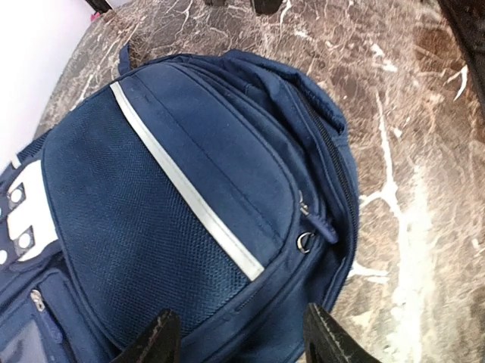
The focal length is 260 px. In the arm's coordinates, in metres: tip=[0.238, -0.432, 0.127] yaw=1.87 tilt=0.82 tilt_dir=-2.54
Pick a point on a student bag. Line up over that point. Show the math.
Student bag: at (174, 189)
Spot straight below the gripper: (268, 304)
Gap right in the picture ≈ -0.051 m
Gap up in the picture ≈ 0.069 m
Picture right, in the arm's axes = (cos(yaw), sin(yaw)) = (cos(1.87), sin(1.87)) = (-0.295, 0.956)
Picture up, in the arm's axes = (-sin(yaw), cos(yaw)) = (-0.956, -0.295)
Move = gap right * picture right + gap up * picture up = -0.051 * (-0.295, 0.956) + 0.069 * (-0.956, -0.295) = (-0.051, -0.069) m
New position = tip + move = (0.238, -0.432) + (-0.051, -0.069) = (0.187, -0.501) m
Distance to move = sqrt((-0.051)^2 + (-0.069)^2) = 0.086 m
Lined up already (within 0.02 m)? 0.086 >= 0.02, so no
